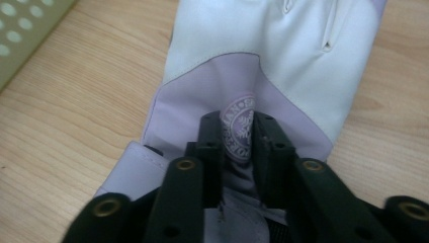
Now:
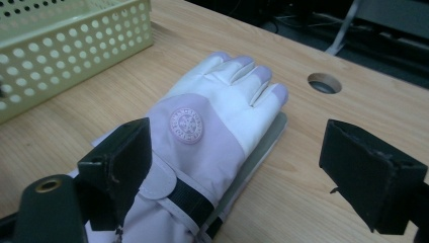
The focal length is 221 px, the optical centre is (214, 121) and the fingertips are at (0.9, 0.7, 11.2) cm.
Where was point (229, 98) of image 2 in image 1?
[285, 42]
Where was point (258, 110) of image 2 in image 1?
[340, 51]
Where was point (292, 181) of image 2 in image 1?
[380, 124]
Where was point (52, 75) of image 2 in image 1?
out of view
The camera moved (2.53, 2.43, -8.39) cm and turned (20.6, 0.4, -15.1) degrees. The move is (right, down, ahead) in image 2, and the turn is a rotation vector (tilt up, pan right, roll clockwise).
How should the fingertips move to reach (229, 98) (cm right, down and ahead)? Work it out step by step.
In image 1: (285, 42)
Lens distortion: small
Corrected for the turn = (285, 42) rotated by (-20.6, -0.4, 15.1) degrees = (287, 143)
Parallax in x = 287 - 229 = 58 px
Pixels from centre = 287 - 214 = 73 px
Depth = (focal length × move right - pixels from centre × move ahead) / parallax = (221 × 2.53 - 73 × (-8.39)) / 58 = (559.13 - (-612.47)) / 58 = 1171.6 / 58 = 20.2 cm
Right of the camera = (x - centre x) × depth / focal length = (229 - 214) × 20.2 / 221 = 1.4 cm
Down from the camera = (y - centre y) × depth / focal length = (98 - 121) × 20.2 / 221 = -2.1 cm
Offset = (right, down, depth) - fingertips = (1.4, -2.1, 20.2) - (0.9, 0.7, 11.2) = (0.5, -2.8, 9.0) cm
Between the fingers? no
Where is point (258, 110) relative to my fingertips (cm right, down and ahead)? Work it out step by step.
In image 1: (340, 51)
Lens distortion: small
Corrected for the turn = (340, 51) rotated by (-20.6, -0.4, 15.1) degrees = (339, 166)
Parallax in x = 339 - 258 = 81 px
Pixels from centre = 339 - 214 = 125 px
Depth = (focal length × move right - pixels from centre × move ahead) / parallax = (221 × 2.53 - 125 × (-8.39)) / 81 = (559.13 - (-1048.75)) / 81 = 1607.88 / 81 = 19.9 cm
Right of the camera = (x - centre x) × depth / focal length = (258 - 214) × 19.9 / 221 = 4.0 cm
Down from the camera = (y - centre y) × depth / focal length = (110 - 121) × 19.9 / 221 = -1.0 cm
Offset = (right, down, depth) - fingertips = (4.0, -1.0, 19.9) - (0.9, 0.7, 11.2) = (3.1, -1.7, 8.7) cm
Between the fingers? no
